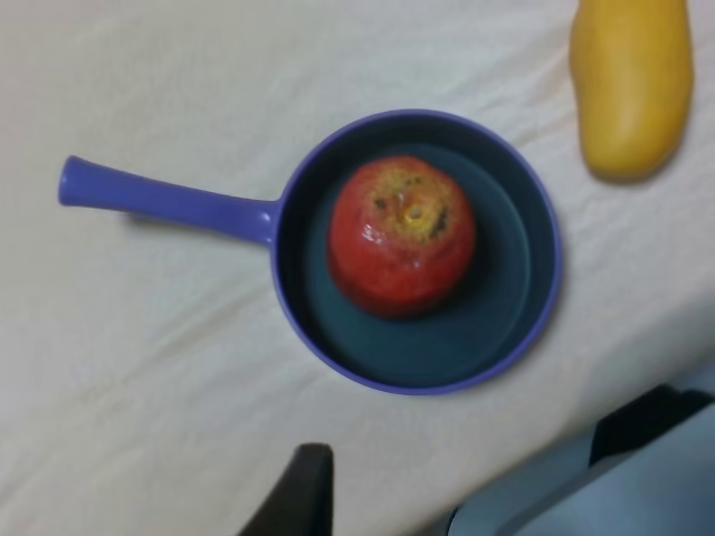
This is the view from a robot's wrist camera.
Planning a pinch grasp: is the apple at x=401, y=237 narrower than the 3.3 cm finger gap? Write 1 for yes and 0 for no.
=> 0
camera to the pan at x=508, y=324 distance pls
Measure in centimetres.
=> 35.2 cm.
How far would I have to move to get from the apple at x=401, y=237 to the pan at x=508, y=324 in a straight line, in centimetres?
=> Straight line: 9.2 cm.
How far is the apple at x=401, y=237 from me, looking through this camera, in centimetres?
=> The apple at x=401, y=237 sits about 29.5 cm away.
